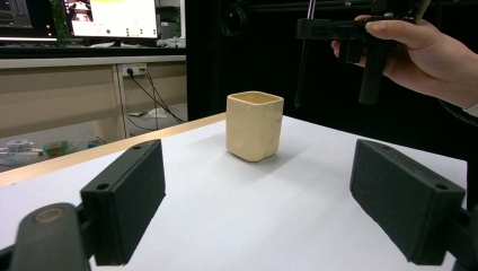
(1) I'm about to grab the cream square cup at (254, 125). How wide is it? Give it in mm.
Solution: Around 97 mm.
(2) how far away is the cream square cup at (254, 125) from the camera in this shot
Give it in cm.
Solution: Around 40.7 cm.
